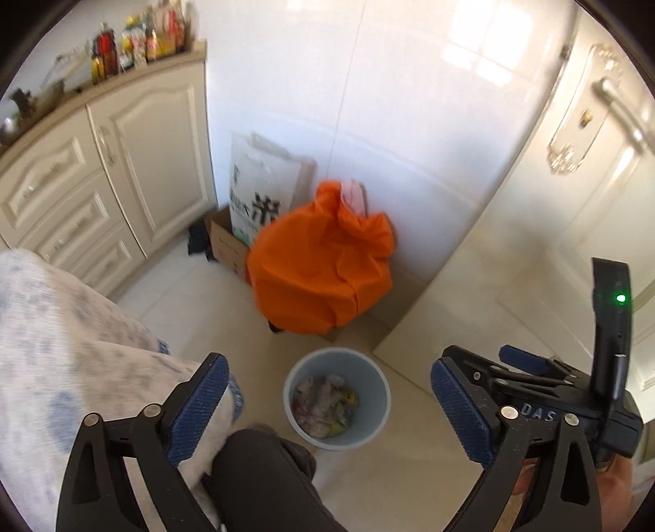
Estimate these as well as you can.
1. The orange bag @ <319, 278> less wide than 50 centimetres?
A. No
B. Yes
B
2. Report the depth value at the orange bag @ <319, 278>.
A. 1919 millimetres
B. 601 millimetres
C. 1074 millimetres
B
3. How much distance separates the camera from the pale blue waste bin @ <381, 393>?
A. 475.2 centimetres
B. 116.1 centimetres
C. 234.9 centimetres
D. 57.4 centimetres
D
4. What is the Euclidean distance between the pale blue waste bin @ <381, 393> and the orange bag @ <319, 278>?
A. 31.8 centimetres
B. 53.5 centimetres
A
